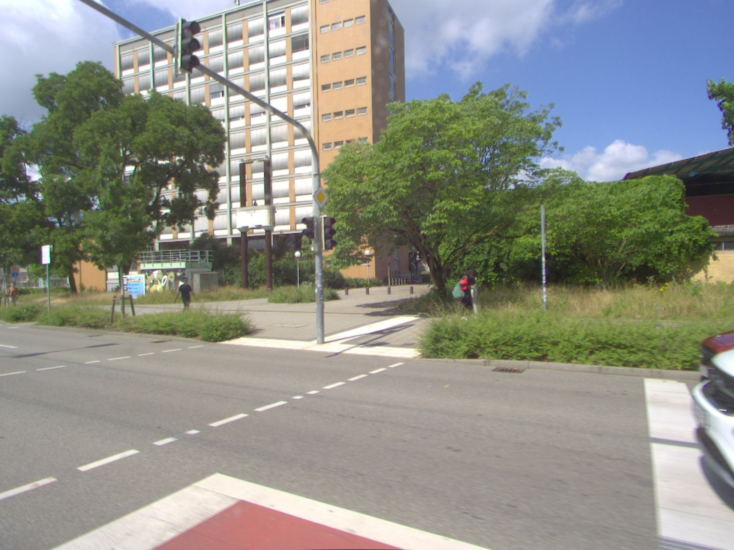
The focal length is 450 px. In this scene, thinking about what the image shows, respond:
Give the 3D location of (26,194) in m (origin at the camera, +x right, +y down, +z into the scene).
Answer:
(-34.15, -7.77, 44.36)

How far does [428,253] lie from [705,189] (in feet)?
153

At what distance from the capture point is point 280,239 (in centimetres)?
5513

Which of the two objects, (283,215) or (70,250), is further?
(283,215)

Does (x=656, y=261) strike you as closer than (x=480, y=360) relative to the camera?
No

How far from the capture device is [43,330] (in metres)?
16.8

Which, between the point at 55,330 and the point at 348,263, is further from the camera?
the point at 55,330

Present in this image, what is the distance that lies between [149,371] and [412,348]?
18.2 feet

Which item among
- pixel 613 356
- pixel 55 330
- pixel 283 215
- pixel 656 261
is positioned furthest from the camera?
pixel 283 215

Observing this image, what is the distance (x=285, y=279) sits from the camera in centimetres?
4027

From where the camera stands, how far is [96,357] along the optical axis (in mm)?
10006

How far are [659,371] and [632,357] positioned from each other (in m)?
0.45

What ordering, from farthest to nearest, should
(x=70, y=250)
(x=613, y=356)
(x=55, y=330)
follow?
1. (x=70, y=250)
2. (x=55, y=330)
3. (x=613, y=356)

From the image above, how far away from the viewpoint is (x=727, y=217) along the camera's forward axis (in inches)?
1682

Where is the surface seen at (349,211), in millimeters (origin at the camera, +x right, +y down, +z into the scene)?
(-722, -2439, 18005)

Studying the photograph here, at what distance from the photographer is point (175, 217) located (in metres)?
40.7

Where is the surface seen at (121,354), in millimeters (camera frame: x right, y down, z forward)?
(-5804, 1812, 10448)

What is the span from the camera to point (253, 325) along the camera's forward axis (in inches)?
625

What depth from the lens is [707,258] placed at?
2322cm

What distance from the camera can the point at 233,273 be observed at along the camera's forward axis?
42150mm

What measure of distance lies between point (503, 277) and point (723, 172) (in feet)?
105

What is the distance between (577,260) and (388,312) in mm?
8996

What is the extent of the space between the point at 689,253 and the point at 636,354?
19.4 meters
